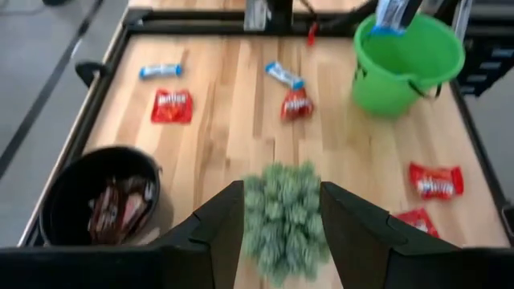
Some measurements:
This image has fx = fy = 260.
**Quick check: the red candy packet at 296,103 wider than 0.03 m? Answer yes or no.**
yes

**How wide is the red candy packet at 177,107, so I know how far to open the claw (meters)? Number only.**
0.076

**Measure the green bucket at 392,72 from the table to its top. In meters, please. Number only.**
0.138

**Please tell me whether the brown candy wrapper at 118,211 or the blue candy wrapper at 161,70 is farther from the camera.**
blue candy wrapper

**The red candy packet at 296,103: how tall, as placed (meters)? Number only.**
0.024

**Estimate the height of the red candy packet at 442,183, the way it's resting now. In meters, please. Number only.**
0.018

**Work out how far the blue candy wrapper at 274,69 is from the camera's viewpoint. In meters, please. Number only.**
0.556

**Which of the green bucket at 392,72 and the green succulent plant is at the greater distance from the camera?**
green bucket

